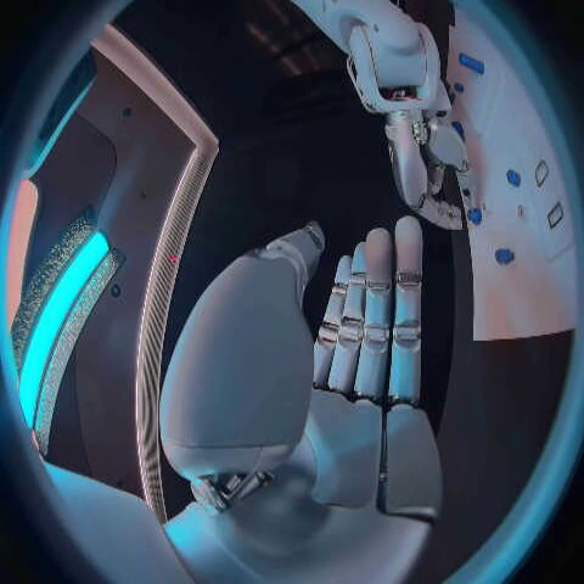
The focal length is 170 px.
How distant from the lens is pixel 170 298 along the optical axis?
1199mm

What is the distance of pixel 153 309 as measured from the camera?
1057 mm

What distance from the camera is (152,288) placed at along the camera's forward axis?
1.045m

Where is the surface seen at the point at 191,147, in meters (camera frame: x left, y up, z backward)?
(0.970, 1.093, -1.170)

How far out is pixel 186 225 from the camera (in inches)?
50.20

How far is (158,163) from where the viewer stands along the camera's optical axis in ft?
3.039

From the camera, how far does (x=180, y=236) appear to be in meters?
1.237

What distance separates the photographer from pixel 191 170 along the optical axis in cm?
122.6

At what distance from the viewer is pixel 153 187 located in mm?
938

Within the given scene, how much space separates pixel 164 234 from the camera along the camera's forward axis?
1101 mm
